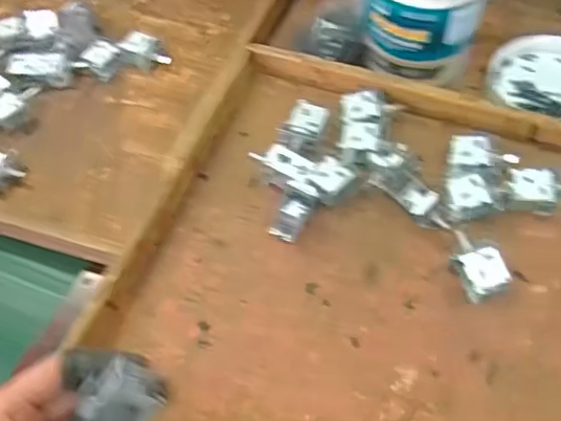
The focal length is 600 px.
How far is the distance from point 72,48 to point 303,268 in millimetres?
383

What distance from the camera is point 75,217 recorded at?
1.877ft

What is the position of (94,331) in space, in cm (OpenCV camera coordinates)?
(-14.7, 9.6, 47.4)

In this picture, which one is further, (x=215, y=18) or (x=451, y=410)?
(x=215, y=18)

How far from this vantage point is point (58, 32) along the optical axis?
26.50 inches

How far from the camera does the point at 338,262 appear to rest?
498 millimetres

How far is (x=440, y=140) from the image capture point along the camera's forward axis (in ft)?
1.803

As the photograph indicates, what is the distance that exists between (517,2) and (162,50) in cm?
42.2

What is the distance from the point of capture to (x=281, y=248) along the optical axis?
510 mm

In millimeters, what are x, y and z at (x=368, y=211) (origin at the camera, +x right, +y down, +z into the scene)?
(76, 0, 510)

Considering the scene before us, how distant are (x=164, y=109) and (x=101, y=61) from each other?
9.2 centimetres

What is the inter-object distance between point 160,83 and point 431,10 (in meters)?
0.297

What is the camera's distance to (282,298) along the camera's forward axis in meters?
0.491

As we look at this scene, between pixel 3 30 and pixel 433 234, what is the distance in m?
0.538

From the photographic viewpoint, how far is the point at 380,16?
22.03 inches

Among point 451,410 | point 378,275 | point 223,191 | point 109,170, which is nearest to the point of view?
point 451,410

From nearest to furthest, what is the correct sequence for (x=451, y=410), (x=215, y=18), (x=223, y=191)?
(x=451, y=410)
(x=223, y=191)
(x=215, y=18)

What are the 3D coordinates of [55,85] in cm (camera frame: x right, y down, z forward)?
(-24.1, -13.4, 64.6)

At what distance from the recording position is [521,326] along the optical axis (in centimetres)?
45.8

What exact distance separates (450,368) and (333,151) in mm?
215

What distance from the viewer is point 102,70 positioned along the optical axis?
0.656 meters

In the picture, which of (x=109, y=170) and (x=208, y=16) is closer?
(x=109, y=170)

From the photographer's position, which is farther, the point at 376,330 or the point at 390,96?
the point at 390,96
